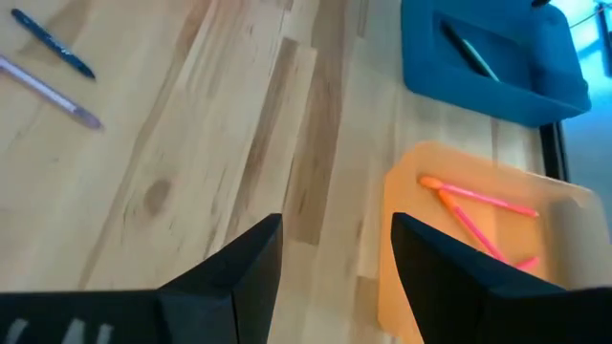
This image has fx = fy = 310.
### I need to point straight at the black pen near <22, 18>. How much left/right, how much up/down? Measure in cm. Roughly is fine.
The move is 27cm to the left and 9cm up.

### How far should the end effector advance along its axis to be level with the pink pen near <432, 182>? Measure in cm. Roughly is fine.
Looks like 24cm.

### Which is nearer the gripper, the orange bin near <561, 237> or the translucent purple pen near <13, 70>?
That would be the translucent purple pen.

### Give the lateral move that would center the gripper on the pink pen near <432, 182>. Measure in cm. Roughly is fine.
Estimate: 13cm to the right.

### Tool tip moves 50cm along its heading. Still short of the black pen near <22, 18> afterwards? Return a boolean.
false

